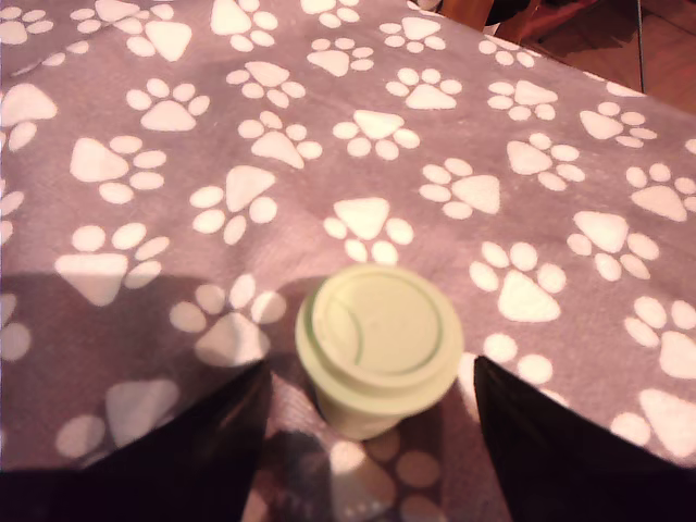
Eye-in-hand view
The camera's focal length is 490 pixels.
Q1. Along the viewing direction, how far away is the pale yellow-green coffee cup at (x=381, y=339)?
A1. about 10.1cm

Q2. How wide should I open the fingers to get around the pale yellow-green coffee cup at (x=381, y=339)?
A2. about 3.4cm

